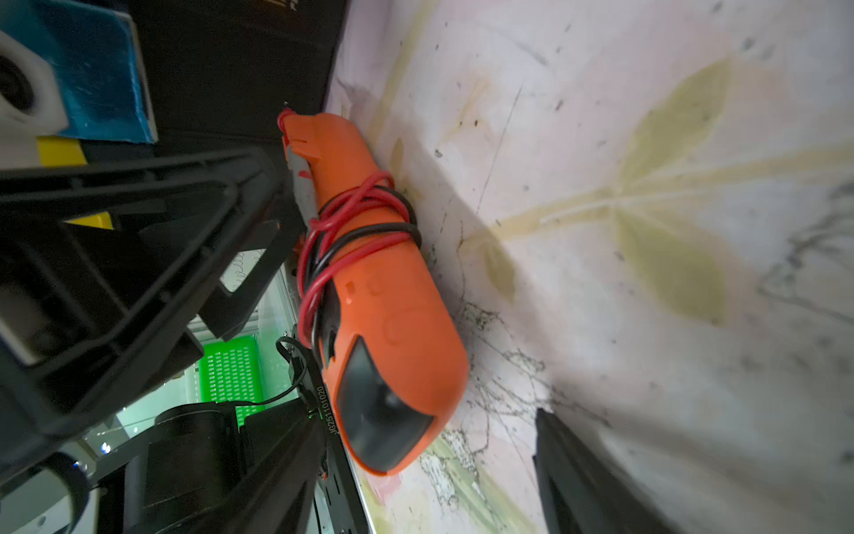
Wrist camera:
Q1. Is the orange multimeter at (378, 330) small enough across to fit a 2 centimeters opening?
(1) No (2) Yes
A1. 1

Q2. How long is the orange multimeter at (378, 330) at its longest point?
(1) 9 centimeters (2) 15 centimeters
A2. 2

Q3. Guess how far the orange multimeter at (378, 330) is from the lens.
(1) 10 centimeters (2) 19 centimeters
A3. 1

